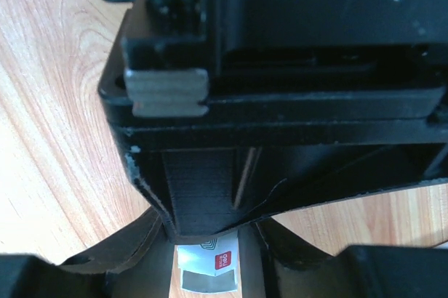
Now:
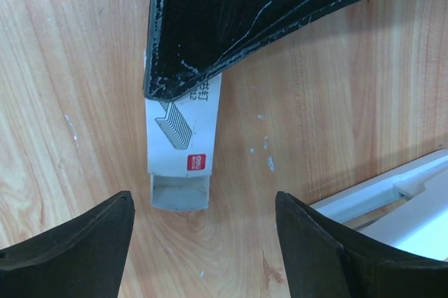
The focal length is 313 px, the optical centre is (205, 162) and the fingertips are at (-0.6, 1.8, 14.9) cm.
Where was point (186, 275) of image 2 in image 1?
out of view
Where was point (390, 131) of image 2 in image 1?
[410, 221]
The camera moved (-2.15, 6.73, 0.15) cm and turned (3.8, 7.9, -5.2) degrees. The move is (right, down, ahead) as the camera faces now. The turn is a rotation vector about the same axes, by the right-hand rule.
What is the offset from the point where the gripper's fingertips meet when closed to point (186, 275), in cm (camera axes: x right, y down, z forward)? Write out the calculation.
Match in image 1: out of view, so can't triangulate
Estimated depth: about 18.7 cm
Right of the camera = (x - centre x) * depth / focal length = (186 - 205) * 18.7 / 313 = -1.1 cm
Down from the camera = (y - centre y) * depth / focal length = (275 - 162) * 18.7 / 313 = 6.8 cm
From the fingertips = (right, down, depth) - fingertips = (-1.1, 6.8, 18.7) - (-0.6, 1.8, 14.9) = (-0.5, 5.0, 3.8) cm
Between the fingers? no
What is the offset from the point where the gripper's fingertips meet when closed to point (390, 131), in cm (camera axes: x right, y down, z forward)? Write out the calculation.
Match in image 1: (410, 221)
Lens distortion: small
Without the rotation = (410, 221) rotated by (-3.8, -7.9, 5.2) degrees = (349, 253)
Parallax in y = 253 - 131 = 122 px
Pixels from centre = 253 - 162 = 91 px
Depth = (focal length * move down - pixels from centre * move ahead) / parallax = (313 * 6.73 - 91 * 0.15) / 122 = (2106.49 - 13.65) / 122 = 2092.84 / 122 = 17.2 cm
Right of the camera = (x - centre x) * depth / focal length = (390 - 205) * 17.2 / 313 = 10.2 cm
Down from the camera = (y - centre y) * depth / focal length = (131 - 162) * 17.2 / 313 = -1.7 cm
From the fingertips = (right, down, depth) - fingertips = (10.2, -1.7, 17.2) - (-0.6, 1.8, 14.9) = (10.8, -3.5, 2.3) cm
Between the fingers? no
